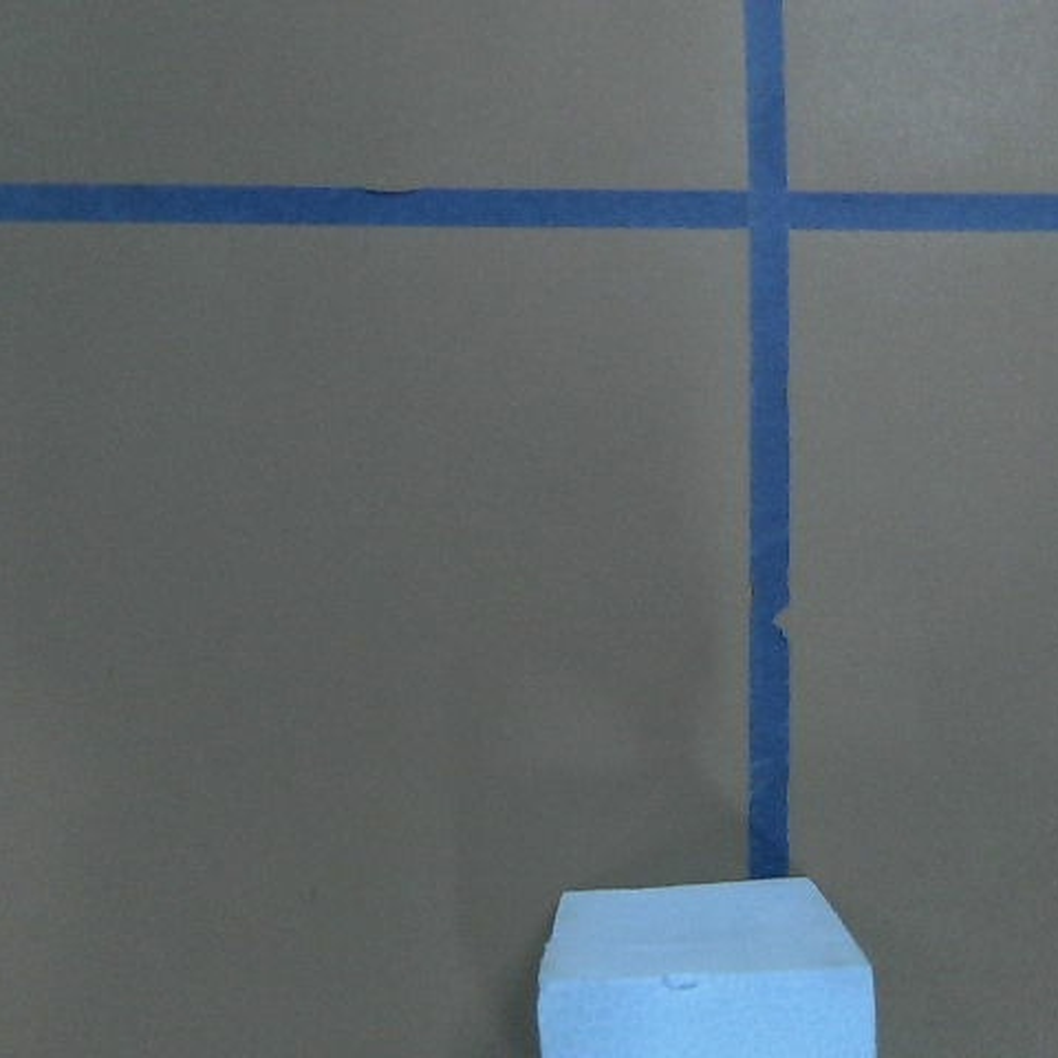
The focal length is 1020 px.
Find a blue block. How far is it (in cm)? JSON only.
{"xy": [737, 968], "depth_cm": 17.2}
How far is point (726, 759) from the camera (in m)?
0.236
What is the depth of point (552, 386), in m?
0.242
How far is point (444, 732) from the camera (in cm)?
23.6
